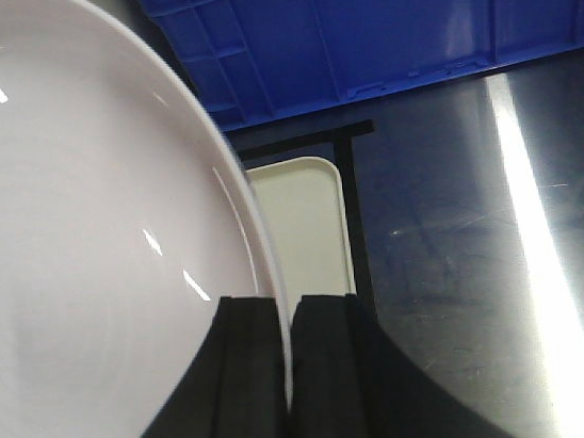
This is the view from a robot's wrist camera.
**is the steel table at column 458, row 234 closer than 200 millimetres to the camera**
no

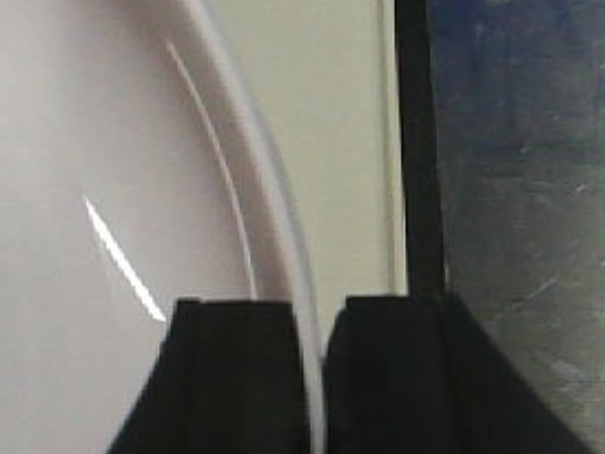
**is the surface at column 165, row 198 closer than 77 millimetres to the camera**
no

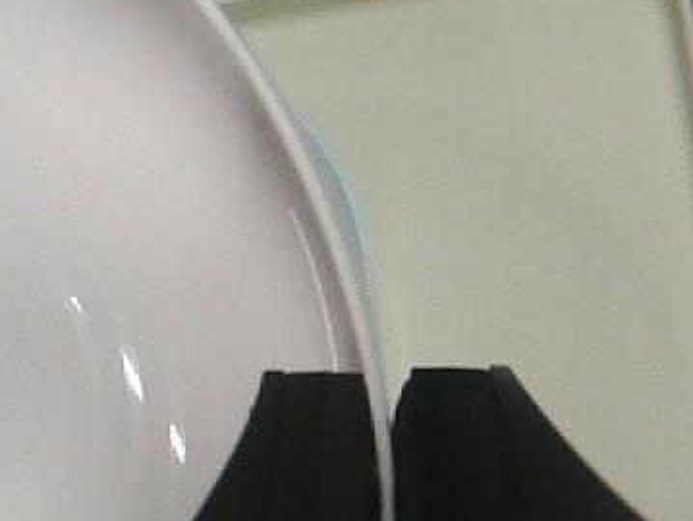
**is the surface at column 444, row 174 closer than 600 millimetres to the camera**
yes

